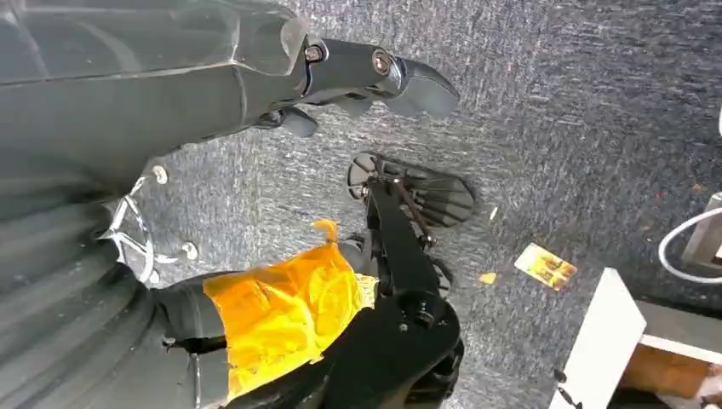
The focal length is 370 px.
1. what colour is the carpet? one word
Grey
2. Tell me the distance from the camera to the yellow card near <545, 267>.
I'd say 63.0 cm.
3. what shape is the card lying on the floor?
It's rectangular.
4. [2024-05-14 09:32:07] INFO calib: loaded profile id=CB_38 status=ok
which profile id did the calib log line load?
It loaded profile CB_38.
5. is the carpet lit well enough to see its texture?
Yes, it's brightly lit
